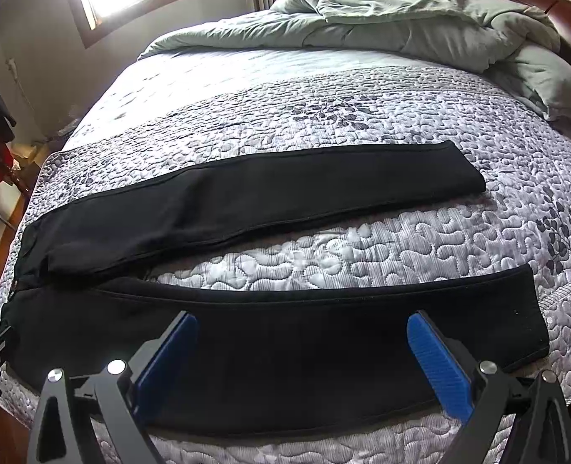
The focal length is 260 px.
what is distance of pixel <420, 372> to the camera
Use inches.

Depth: 7.2 in.

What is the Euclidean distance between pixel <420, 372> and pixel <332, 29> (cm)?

I get 93.1 cm.

